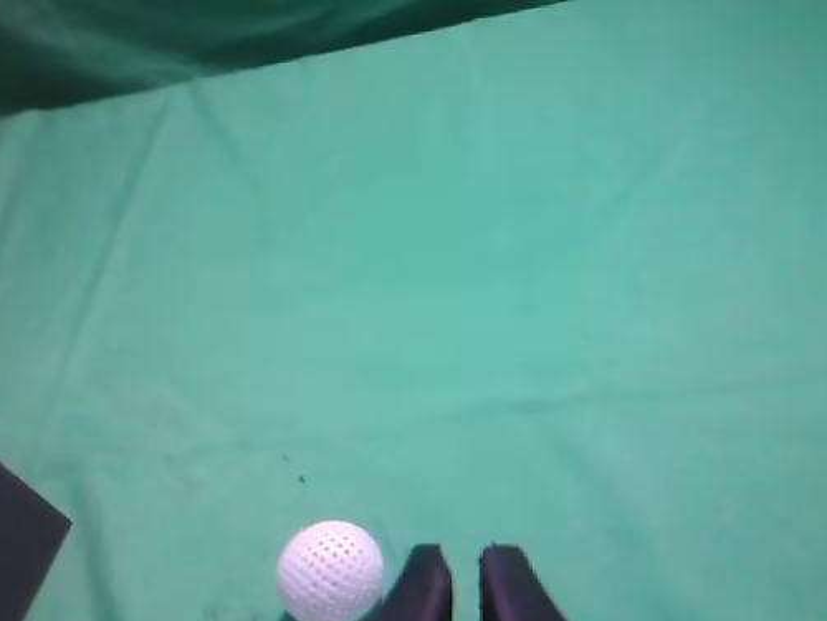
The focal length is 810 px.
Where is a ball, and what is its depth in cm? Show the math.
Location: (331, 573)
Opposite edges: (291, 614), (369, 535)
Size in pixels = sqrt((369 - 291)^2 + (614 - 535)^2) = 111 px
Real size ≈ 3.9 cm
Distance from the camera = focal length * real size / size in pixels = 810 * 3.9 / 111 = 28.5 cm
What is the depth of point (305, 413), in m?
0.39
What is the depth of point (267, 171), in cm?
52.4
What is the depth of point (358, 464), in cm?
36.1
